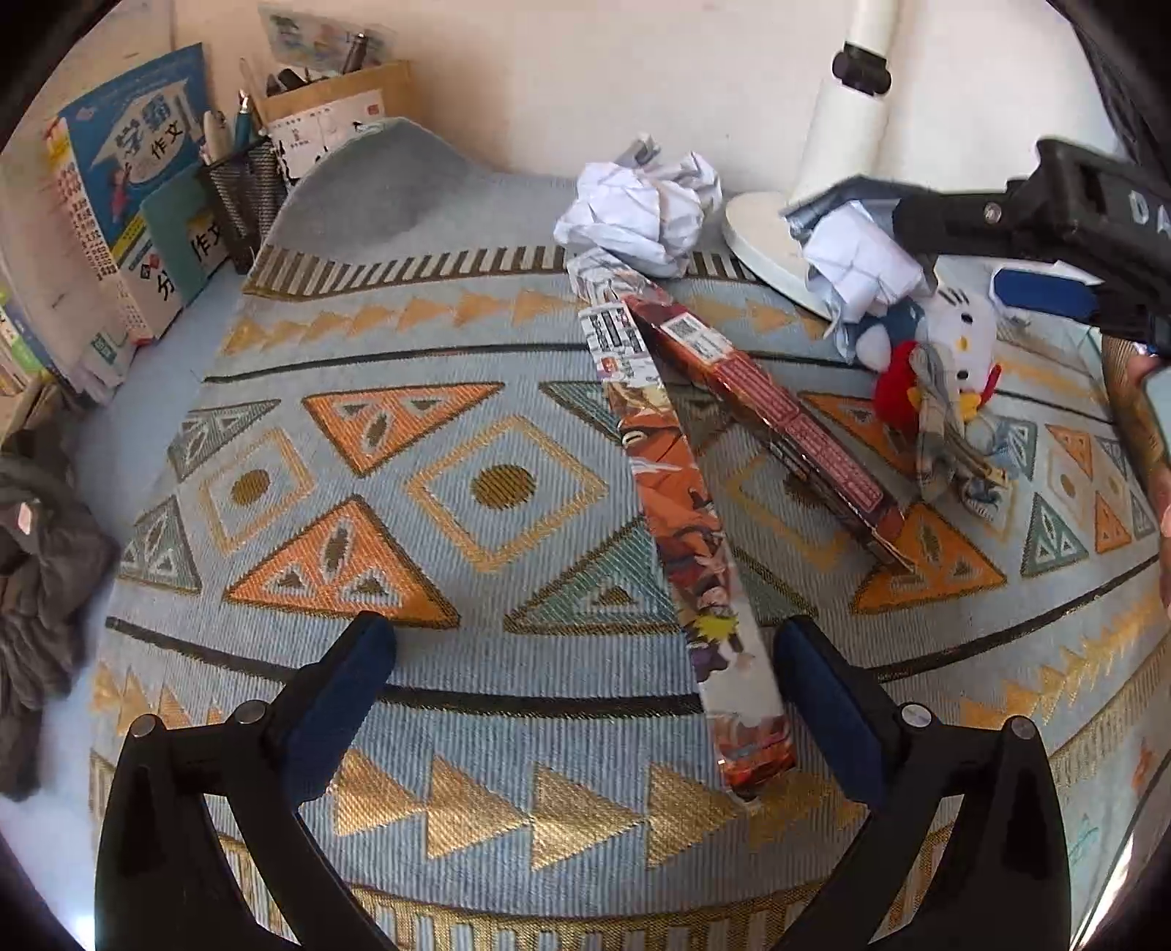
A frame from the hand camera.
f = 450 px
Of the long red snack box at (701, 351) and the long orange cartoon-printed wrapper at (725, 648), the more remote from the camera is the long red snack box.
